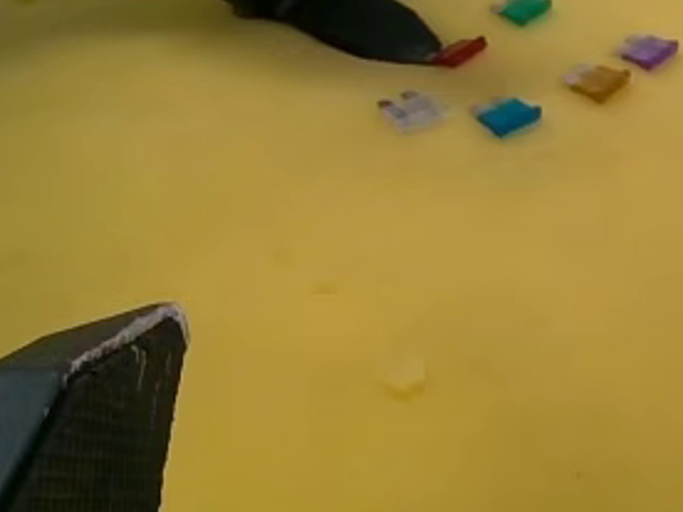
How far would I have to move to get from the point at <337, 162> to the point at <117, 500> in a straight line?
1) 14.8 cm
2) 22.7 cm
2
distance the point at <444, 359> and the point at <607, 117>
1) 5.4 cm
2) 26.1 cm
3) 2.5 cm
4) 11.9 cm
4
What is the distance between the camera and the point at <337, 162>?
1) 15.7 cm
2) 30.6 cm
2
Work out whether the point at <444, 359> or the point at <607, 117> is the more distant one.
1) the point at <444, 359>
2) the point at <607, 117>
2
The point at <117, 500> vs the point at <597, 50>: is the first one nearer the camera?
1) Yes
2) No
1
